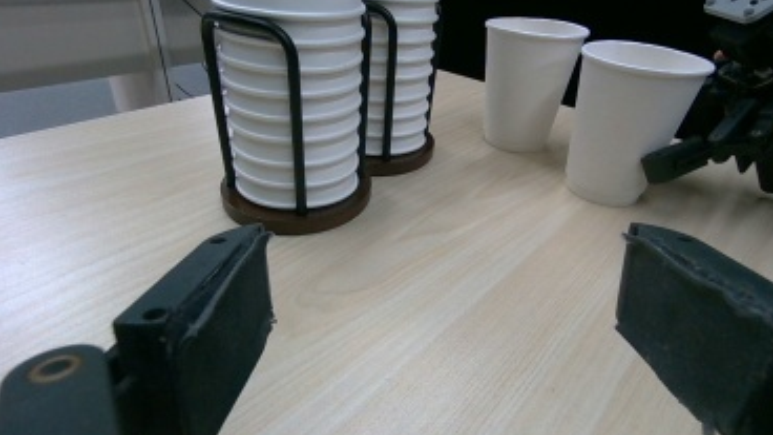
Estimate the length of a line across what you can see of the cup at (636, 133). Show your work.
Actual size ≈ 12.8 cm
Edges: (627, 203), (649, 45)
Size in the image = √((649 - 627)² + (203 - 45)²) = 160 px
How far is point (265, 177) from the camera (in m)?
0.285
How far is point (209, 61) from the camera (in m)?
0.268
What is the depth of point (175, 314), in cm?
6.7
